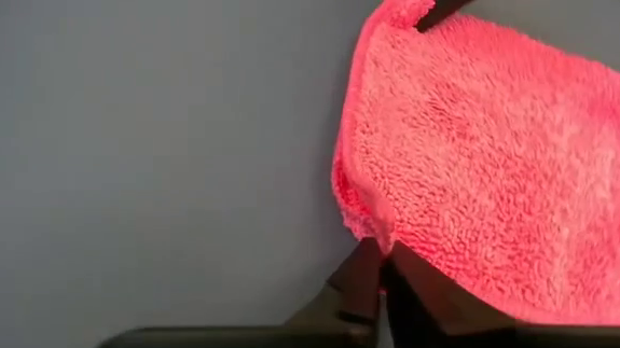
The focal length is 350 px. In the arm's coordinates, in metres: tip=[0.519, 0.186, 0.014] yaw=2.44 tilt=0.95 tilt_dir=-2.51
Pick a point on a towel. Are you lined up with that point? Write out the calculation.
Towel: at (511, 159)
Going straight down, the gripper lands at: (371, 259)
Offset right in the picture: about 0.061 m
Offset up in the picture: about 0.047 m
Picture right, in the arm's axes = (cos(yaw), sin(yaw)) = (cos(2.44), sin(2.44)) = (-0.764, 0.645)
Picture up, in the arm's axes = (-sin(yaw), cos(yaw)) = (-0.645, -0.764)
Move = offset right * picture right + offset up * picture up = 0.061 * (-0.764, 0.645) + 0.047 * (-0.645, -0.764) = (-0.077, 0.003) m
Goal = tip + move = (0.519, 0.186) + (-0.077, 0.003) = (0.442, 0.189) m
Length of the move = sqrt((-0.077)^2 + 0.003^2) = 0.077 m
Lined up (within 0.02 m)? 0.077 >= 0.02, so no
